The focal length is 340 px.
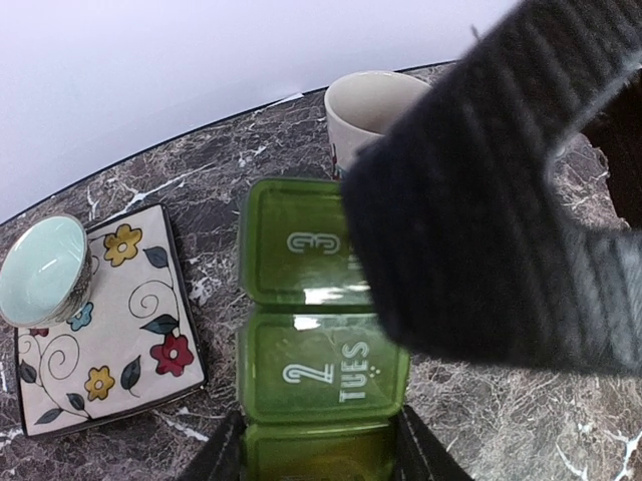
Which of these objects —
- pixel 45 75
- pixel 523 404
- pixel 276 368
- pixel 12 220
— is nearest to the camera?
pixel 276 368

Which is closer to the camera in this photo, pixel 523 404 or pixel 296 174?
pixel 523 404

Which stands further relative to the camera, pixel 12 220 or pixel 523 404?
pixel 12 220

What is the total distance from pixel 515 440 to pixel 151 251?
37.5cm

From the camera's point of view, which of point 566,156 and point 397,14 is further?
point 397,14

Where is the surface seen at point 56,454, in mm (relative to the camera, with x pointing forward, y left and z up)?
(214, 237, -197)

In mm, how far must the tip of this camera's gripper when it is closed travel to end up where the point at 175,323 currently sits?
219

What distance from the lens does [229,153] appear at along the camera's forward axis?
41.2 centimetres

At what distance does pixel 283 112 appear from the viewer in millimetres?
455

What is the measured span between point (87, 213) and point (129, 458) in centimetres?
29.7

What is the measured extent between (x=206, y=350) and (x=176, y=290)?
60 millimetres

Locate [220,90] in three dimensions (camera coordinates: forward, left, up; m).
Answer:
(0.446, 0.132, 0.215)

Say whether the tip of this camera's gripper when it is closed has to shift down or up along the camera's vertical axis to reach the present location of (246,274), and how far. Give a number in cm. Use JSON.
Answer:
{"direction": "up", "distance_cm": 4.7}

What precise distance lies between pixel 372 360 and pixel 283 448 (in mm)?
31

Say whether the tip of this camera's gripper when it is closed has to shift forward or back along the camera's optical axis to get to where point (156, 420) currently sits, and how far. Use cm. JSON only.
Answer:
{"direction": "forward", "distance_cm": 14.8}

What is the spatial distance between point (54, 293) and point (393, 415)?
331 millimetres

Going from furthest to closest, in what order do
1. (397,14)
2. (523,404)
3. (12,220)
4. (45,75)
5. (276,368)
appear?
(397,14)
(12,220)
(45,75)
(523,404)
(276,368)

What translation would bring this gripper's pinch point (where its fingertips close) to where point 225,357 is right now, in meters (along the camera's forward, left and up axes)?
(0.180, 0.076, -0.043)

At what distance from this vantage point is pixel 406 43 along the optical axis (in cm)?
51.0

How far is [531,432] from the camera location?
215 mm

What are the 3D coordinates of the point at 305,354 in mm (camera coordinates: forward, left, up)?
(73, 2, -25)

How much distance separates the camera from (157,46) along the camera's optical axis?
14.08 inches

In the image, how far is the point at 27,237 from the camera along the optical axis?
10.62 inches

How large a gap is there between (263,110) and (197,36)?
14.2 cm

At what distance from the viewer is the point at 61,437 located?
22.4cm

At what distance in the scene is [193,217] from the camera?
0.357m

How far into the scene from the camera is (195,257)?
0.330 m
